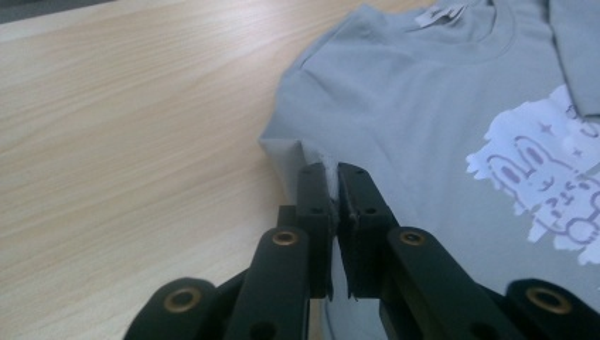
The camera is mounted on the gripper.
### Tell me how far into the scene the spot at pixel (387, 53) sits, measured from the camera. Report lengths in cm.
24.8 cm

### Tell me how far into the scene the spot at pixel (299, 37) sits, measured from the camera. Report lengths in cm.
25.0 cm

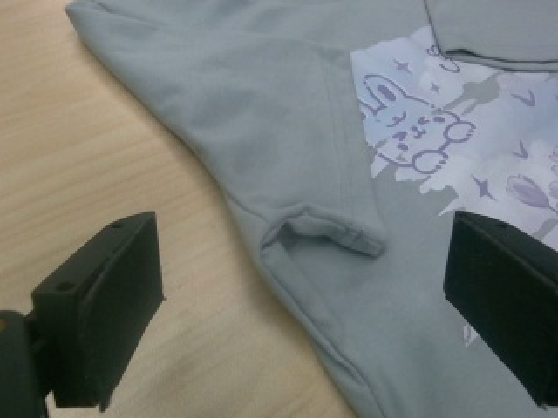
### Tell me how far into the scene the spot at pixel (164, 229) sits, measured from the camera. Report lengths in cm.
16.0 cm

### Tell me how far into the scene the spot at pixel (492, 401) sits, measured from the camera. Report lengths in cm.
14.1 cm

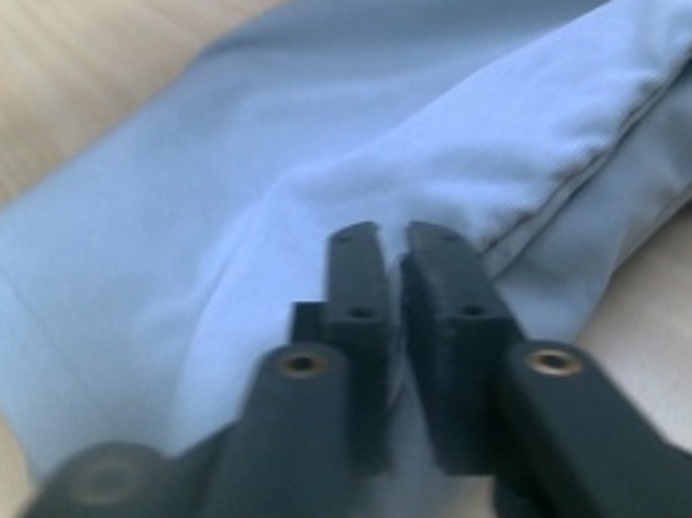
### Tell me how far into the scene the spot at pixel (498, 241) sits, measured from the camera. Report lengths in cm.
11.7 cm

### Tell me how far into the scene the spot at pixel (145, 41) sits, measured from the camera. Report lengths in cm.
27.8 cm

